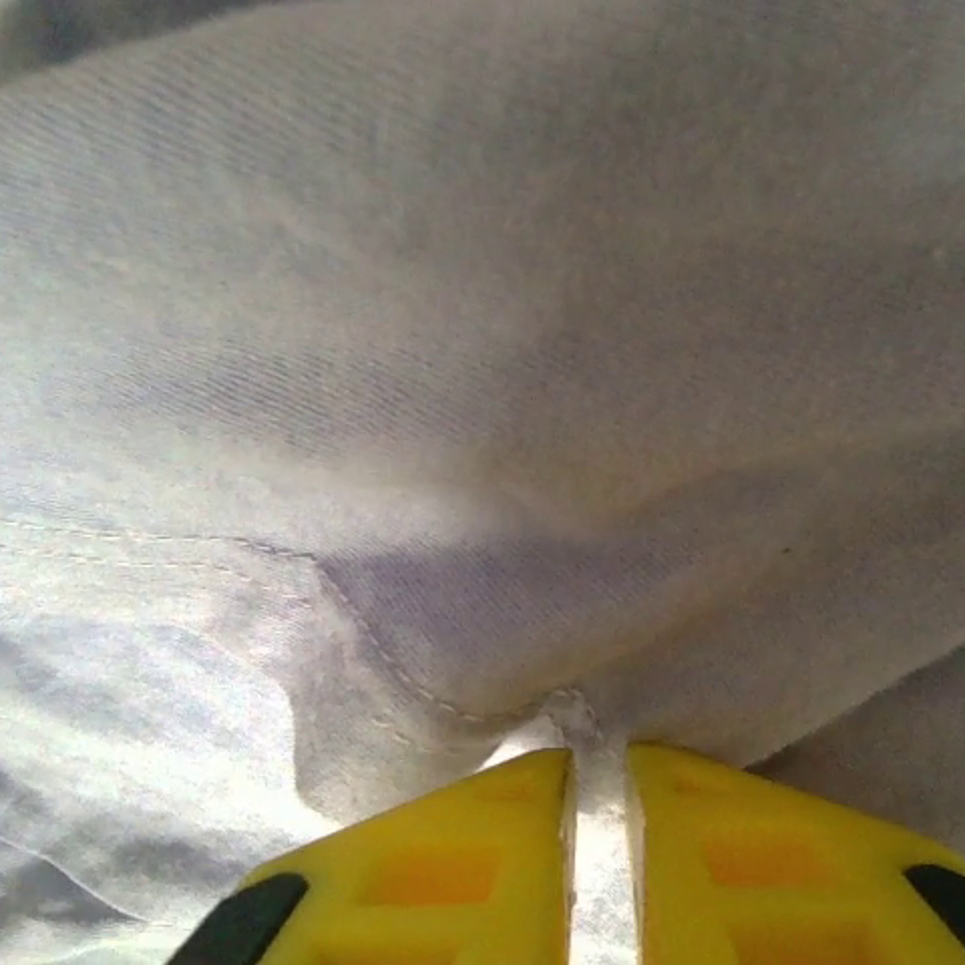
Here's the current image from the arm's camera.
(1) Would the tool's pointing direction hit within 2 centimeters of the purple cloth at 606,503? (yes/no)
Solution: No.
